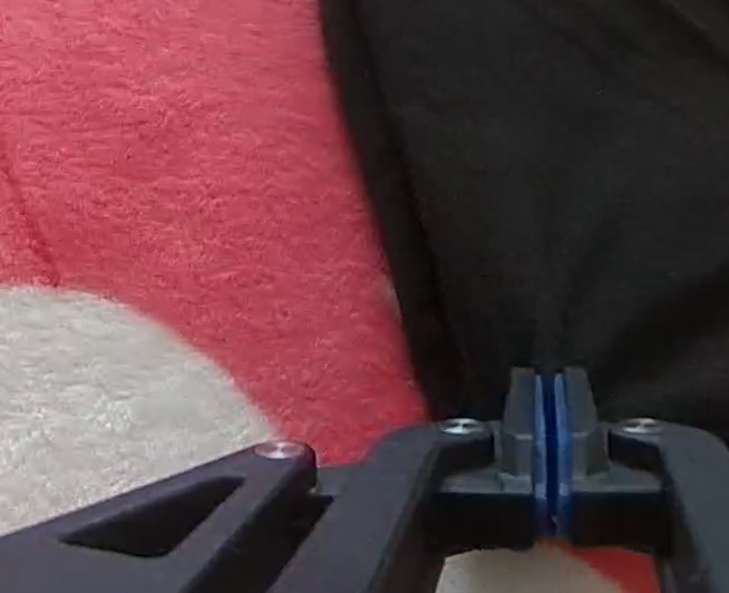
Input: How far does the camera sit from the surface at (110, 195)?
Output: 0.177 m.
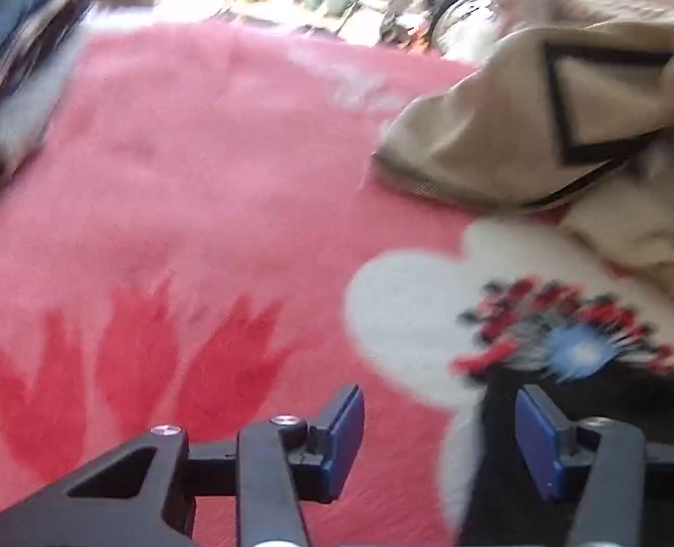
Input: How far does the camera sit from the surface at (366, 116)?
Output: 0.427 m.
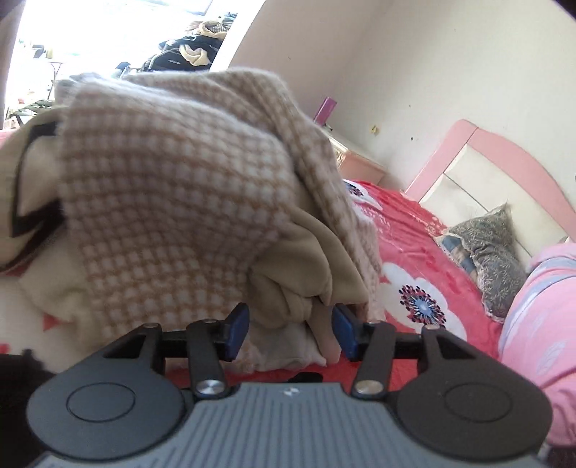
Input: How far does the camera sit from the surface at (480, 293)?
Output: 0.581 m.
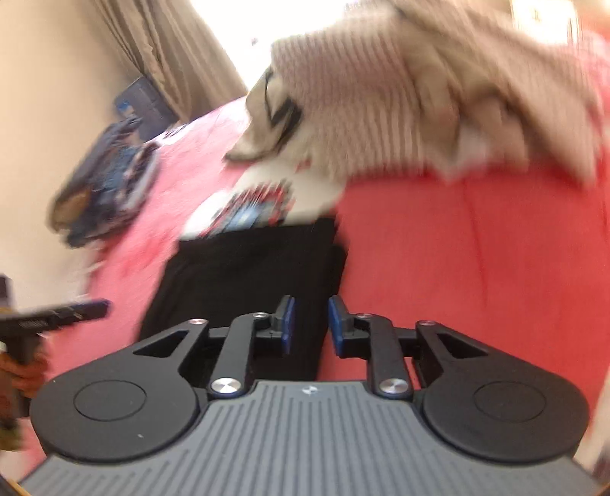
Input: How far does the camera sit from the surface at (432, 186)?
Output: 0.290 m.
